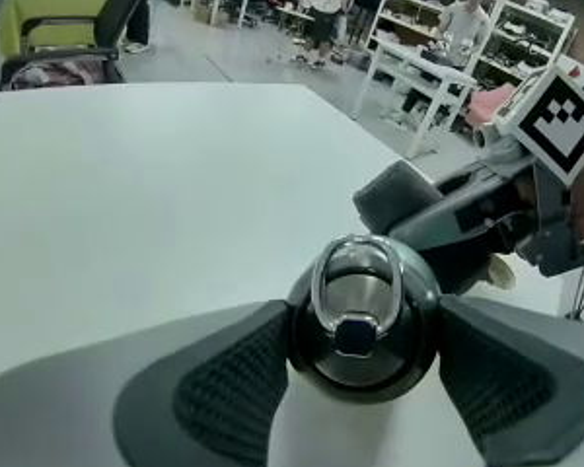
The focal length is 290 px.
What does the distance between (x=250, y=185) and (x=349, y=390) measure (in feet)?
0.85

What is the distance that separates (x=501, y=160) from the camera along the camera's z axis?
0.605ft

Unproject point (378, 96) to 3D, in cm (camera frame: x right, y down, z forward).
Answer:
(103.5, -167.5, 323.2)

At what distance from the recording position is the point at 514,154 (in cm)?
17.0

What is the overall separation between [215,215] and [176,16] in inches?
206.39

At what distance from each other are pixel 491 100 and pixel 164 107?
3.63 m

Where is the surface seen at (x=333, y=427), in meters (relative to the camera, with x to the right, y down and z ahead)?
(0.021, 0.123, 0.178)

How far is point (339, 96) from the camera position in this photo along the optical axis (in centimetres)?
291.7

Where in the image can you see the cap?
(363, 320)

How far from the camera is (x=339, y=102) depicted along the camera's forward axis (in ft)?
9.14

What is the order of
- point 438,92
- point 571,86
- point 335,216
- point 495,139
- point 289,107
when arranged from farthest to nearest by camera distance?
point 438,92 → point 289,107 → point 335,216 → point 495,139 → point 571,86

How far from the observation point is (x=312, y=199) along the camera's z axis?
0.33m

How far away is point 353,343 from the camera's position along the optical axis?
82 millimetres

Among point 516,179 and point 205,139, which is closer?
point 516,179

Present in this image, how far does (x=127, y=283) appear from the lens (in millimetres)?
216

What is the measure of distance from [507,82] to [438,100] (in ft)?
7.63

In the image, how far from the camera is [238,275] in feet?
0.80

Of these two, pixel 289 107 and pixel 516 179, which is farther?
pixel 289 107
